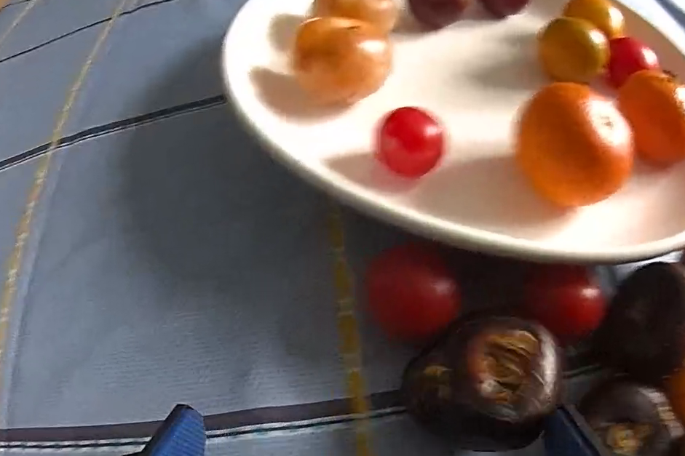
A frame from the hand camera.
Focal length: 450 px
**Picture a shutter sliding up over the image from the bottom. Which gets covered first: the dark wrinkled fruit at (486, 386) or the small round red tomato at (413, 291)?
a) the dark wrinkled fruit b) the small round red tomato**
a)

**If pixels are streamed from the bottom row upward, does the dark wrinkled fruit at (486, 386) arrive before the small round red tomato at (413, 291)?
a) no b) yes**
b)

